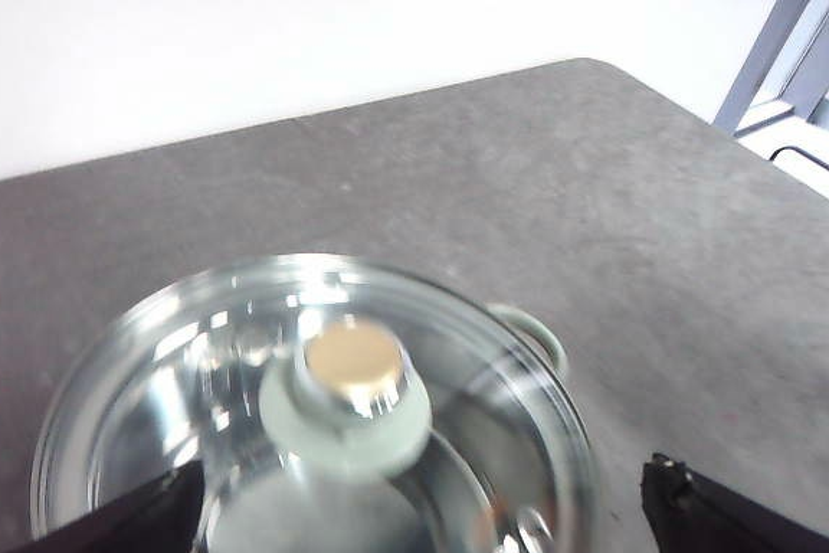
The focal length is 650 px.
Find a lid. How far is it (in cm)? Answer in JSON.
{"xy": [395, 540], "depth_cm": 41.0}
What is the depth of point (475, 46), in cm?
87.1
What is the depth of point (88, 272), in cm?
52.5
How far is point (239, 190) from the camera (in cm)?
63.2
